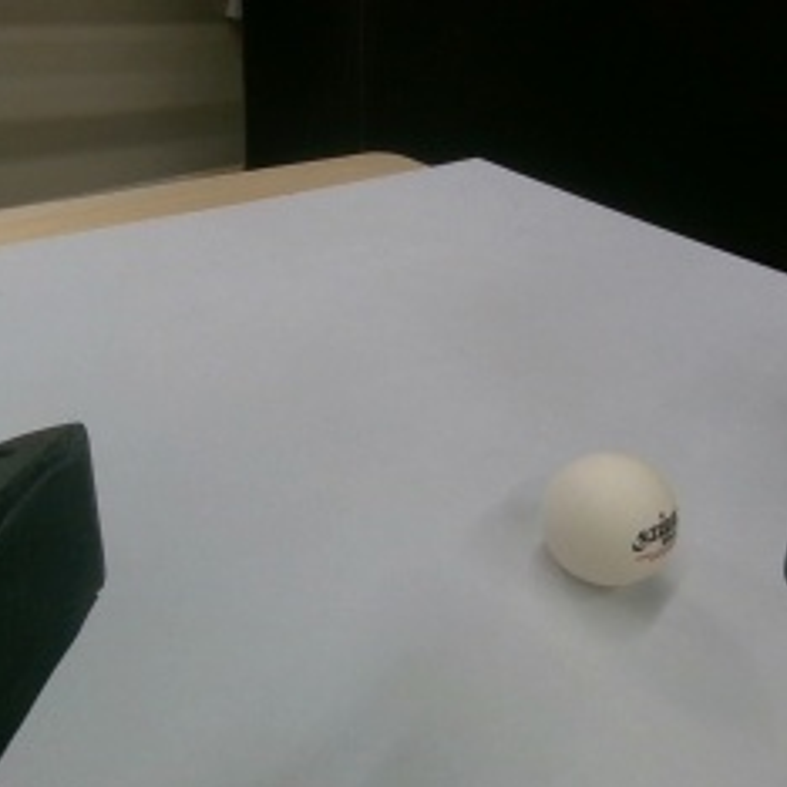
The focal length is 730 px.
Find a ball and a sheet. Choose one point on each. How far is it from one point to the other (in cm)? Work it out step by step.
Ball: at (613, 516), depth ≈ 20.4 cm
Sheet: at (247, 368), depth ≈ 30.3 cm
Gap across the image ≈ 12.8 cm
Depth gap = 30.3 − 20.4 = 9.9 cm
Distance = √(gap across the image² + depth gap²) = √(12.8² + 9.9²) = 16.2 cm
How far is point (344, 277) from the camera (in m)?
0.385
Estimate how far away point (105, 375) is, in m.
0.288
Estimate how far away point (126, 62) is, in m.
1.462
